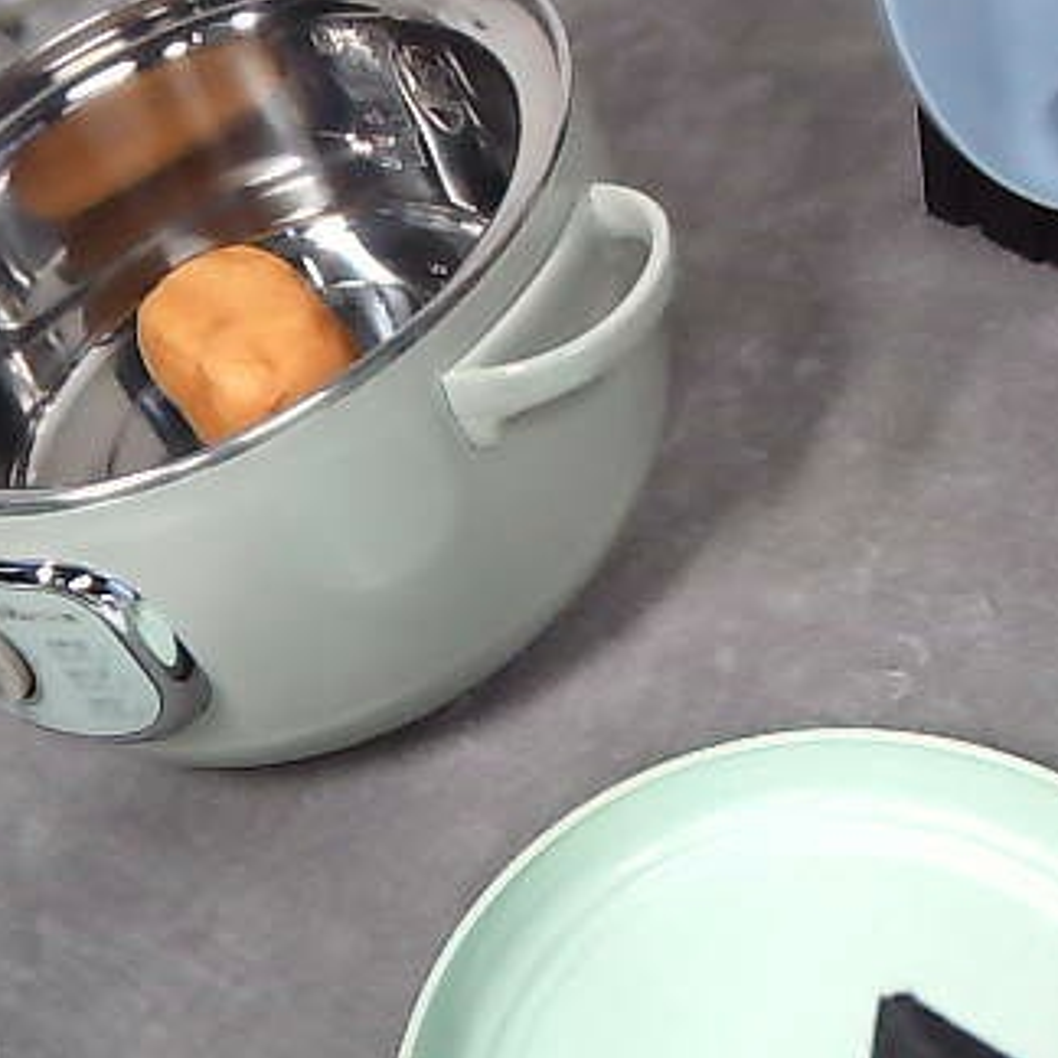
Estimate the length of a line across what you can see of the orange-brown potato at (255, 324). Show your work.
True size ≈ 5.5 cm
Edges: (165, 392), (308, 285)
Size in pixels = √((308 - 165)² + (392 - 285)²) = 179 px
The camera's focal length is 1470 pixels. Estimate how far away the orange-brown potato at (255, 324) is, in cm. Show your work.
Distance from the camera = focal length × true size / size in pixels = 1470 × 5.5 / 179 = 45.2 cm
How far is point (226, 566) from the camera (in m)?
0.361
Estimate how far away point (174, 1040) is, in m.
0.414
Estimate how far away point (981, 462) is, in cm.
43.9
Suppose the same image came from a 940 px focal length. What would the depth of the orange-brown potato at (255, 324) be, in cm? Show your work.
Distance from the camera = focal length × true size / size in pixels = 940 × 5.5 / 179 = 28.9 cm
